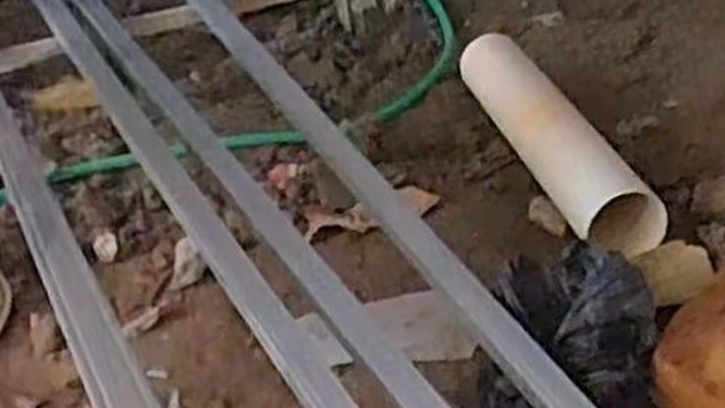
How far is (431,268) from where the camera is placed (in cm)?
112.0

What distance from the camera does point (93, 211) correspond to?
165.2cm

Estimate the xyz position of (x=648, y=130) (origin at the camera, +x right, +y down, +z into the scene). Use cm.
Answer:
(48.7, -12.6, 167.0)

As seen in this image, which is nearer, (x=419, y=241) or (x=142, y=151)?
(x=419, y=241)

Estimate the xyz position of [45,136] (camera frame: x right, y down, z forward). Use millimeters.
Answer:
(-558, -118, 1934)

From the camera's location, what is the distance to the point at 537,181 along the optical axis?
1.460 m

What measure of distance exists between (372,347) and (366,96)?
1.065 meters

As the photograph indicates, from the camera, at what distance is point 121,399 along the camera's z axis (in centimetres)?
66.8

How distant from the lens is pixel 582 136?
1.420 m

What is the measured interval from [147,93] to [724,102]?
0.904 m

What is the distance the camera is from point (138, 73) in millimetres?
1637

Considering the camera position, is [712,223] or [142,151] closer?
[712,223]

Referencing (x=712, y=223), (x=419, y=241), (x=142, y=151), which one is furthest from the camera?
(x=142, y=151)

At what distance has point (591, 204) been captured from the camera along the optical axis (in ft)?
4.287

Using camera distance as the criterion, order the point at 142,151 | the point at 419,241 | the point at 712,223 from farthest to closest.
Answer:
the point at 142,151, the point at 712,223, the point at 419,241

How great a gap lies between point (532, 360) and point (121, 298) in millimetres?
712

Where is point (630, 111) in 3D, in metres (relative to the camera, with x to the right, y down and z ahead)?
(0.461, -0.161, 1.691)

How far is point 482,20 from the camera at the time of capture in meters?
1.973

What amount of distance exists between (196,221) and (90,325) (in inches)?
20.16

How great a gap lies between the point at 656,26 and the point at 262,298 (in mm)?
1246

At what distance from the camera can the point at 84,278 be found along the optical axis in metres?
0.850

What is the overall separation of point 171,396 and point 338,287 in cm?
32.1
